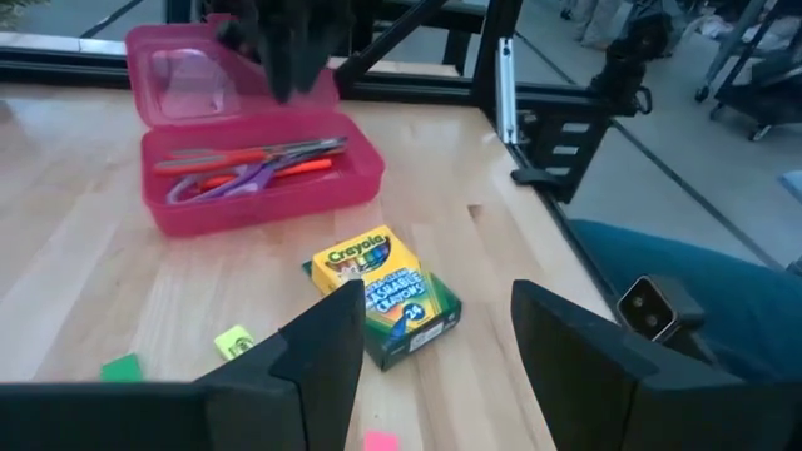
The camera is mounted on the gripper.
Which side of the fingers is the pink case seen at (207,107) on, and how far over in centimeters? left 22.9
Which side of the fingers is the red-handled metal scissors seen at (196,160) on, and how far over in centimeters? left 20.9
Which side of the fingers is the green eraser seen at (120,370) on, and how far over in centimeters? left 18.8
Give the vertical distance between the gripper's pointing direction and the green eraser seen at (120,370) in the hand-mounted camera view. Answer in centimeters. down 11.3
